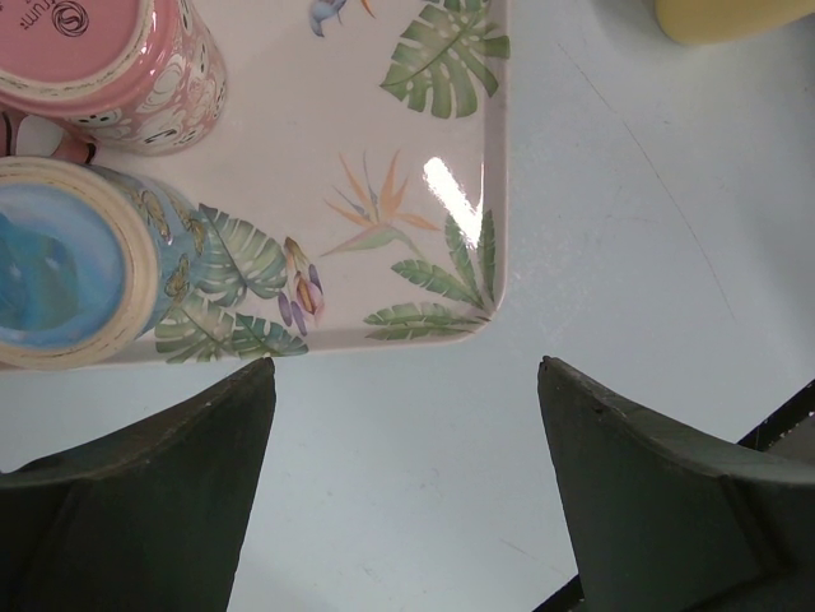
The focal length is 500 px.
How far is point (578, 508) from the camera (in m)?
0.11
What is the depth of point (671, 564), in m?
0.07
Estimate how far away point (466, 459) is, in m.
0.37
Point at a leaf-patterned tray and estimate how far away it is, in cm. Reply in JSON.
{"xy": [347, 181], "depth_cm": 31.8}
